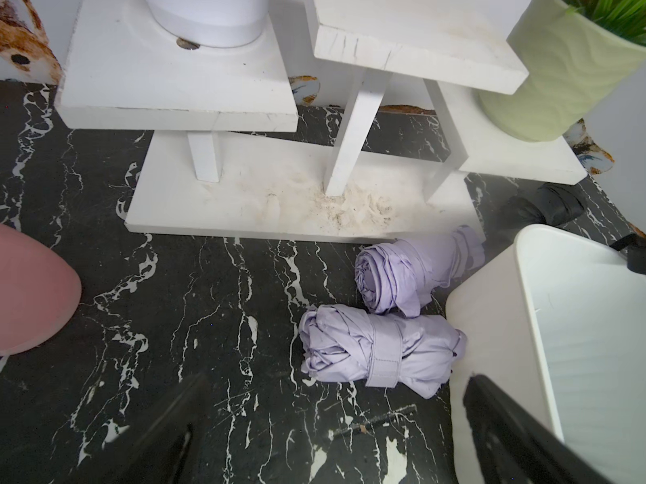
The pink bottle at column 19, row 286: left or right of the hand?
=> Easy: left.
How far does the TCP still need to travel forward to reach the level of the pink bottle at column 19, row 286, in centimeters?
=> Looks like 9.3 cm.
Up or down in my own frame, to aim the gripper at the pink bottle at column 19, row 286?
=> You'd move down.
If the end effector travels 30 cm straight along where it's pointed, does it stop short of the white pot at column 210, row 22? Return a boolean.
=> False
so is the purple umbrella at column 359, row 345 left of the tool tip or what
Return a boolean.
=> False
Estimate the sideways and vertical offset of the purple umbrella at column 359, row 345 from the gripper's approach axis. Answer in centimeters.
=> Go 1.9 cm right and 10.3 cm down.
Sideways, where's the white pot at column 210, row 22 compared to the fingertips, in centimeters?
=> For the white pot at column 210, row 22: 9.5 cm left.
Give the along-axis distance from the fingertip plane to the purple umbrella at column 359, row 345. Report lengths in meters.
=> 0.113 m along the approach axis.
